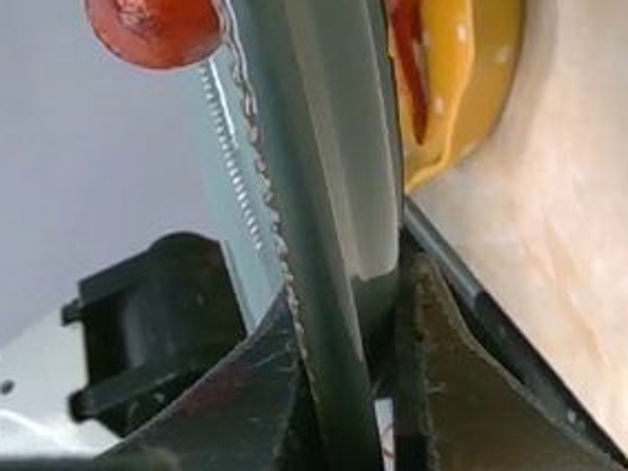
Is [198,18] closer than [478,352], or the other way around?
[478,352]

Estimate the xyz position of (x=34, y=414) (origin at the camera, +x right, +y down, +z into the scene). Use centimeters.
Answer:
(-11.3, 7.2, 41.1)

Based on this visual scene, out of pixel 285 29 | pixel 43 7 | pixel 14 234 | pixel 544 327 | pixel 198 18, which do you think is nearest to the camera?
pixel 285 29

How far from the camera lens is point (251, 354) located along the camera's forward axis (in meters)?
0.105

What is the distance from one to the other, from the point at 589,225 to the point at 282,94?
0.236 meters

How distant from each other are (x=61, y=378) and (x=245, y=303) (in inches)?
3.22

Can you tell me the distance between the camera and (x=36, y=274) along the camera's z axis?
744 mm

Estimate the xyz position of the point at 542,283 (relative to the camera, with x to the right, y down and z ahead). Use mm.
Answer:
(82, 17, 340)

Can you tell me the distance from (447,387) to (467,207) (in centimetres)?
31.3

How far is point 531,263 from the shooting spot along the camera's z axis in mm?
349

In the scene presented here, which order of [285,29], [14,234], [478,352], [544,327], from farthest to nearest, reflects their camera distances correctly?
[14,234]
[544,327]
[478,352]
[285,29]

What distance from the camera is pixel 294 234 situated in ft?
0.289

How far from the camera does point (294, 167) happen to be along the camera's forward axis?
0.282 feet

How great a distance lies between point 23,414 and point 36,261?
34.2 centimetres

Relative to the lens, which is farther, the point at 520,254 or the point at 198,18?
the point at 520,254

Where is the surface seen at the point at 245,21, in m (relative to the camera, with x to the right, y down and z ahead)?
(-0.006, -0.018, 0.081)

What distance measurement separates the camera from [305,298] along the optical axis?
0.090 metres

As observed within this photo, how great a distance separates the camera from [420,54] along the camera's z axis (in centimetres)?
38.5

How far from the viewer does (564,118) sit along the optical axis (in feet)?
0.999

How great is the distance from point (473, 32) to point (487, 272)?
0.113 m

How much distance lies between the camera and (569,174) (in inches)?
12.16

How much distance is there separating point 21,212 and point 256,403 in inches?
26.07

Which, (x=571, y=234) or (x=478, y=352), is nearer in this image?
(x=478, y=352)
